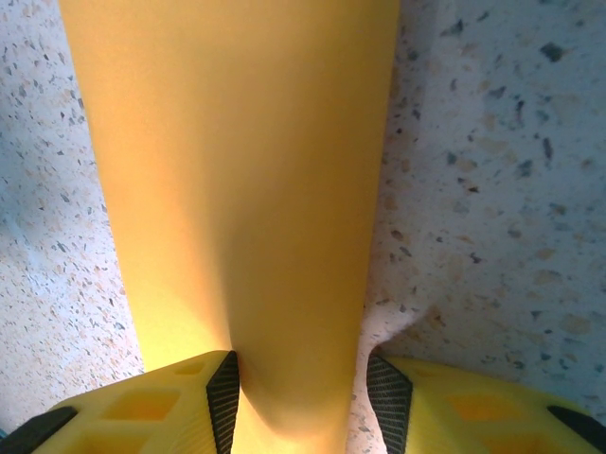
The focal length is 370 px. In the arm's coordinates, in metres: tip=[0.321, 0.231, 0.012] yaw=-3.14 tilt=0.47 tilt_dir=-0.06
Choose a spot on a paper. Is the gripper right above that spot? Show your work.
Paper: pixel (246, 189)
Going straight down, the gripper lands at: (313, 363)
Offset right in the image ≈ -0.016 m
Offset up in the image ≈ 0.044 m
Image right, in the arm's axes = (cos(yaw), sin(yaw)) = (cos(-3.14), sin(-3.14)) = (-1.000, -0.002)
Image up, in the arm's axes = (-sin(yaw), cos(yaw)) = (0.002, -1.000)
Move = offset right * image right + offset up * image up = -0.016 * (-1.000, -0.002) + 0.044 * (0.002, -1.000) = (0.016, -0.044) m
New position = tip + move = (0.321, 0.231) + (0.016, -0.044) = (0.337, 0.187) m
Distance to move = sqrt(0.016^2 + (-0.044)^2) = 0.047 m
Lined up (within 0.02 m)? 0.047 >= 0.02, so no
